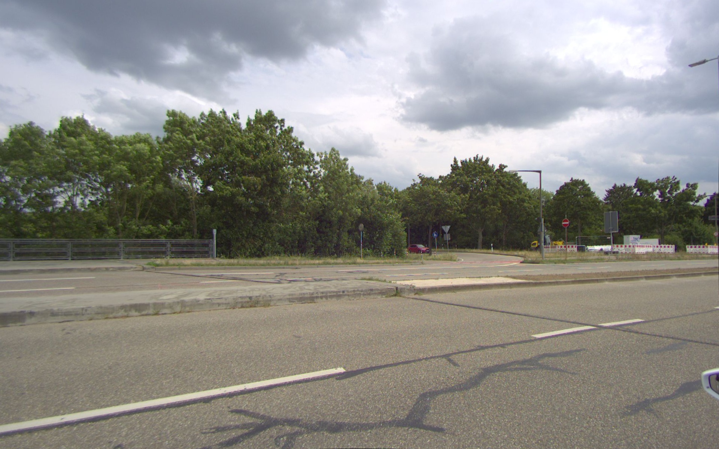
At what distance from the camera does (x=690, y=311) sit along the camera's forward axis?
23.6ft

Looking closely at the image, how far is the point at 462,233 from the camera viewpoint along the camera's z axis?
73.6 m

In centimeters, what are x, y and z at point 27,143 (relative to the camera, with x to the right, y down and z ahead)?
(-1680, -404, 1850)

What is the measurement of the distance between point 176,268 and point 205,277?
586 cm

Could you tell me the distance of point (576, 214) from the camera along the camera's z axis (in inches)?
2481

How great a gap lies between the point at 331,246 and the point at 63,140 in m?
17.1

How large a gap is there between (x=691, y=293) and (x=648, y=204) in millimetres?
58865

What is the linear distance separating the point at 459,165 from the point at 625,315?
53421 mm

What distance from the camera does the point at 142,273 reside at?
45.9 ft

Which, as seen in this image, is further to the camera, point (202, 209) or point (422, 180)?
point (422, 180)

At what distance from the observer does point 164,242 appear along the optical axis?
73.8 feet

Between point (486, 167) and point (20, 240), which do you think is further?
point (486, 167)

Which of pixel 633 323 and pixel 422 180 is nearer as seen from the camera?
pixel 633 323

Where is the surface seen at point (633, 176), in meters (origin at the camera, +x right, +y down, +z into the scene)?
(44.84, -8.14, 60.90)

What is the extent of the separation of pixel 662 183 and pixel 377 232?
171ft

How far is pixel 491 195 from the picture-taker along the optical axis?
2384 inches

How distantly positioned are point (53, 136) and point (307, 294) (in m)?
20.8

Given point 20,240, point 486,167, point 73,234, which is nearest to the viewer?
point 20,240

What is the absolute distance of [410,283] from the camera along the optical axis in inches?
345

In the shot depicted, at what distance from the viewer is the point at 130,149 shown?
1868 cm

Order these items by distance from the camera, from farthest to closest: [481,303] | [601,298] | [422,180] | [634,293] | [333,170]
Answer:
[422,180] → [333,170] → [634,293] → [601,298] → [481,303]

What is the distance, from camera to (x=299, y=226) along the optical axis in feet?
87.5

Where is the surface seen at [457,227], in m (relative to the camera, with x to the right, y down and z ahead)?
(19.37, 0.04, 74.68)
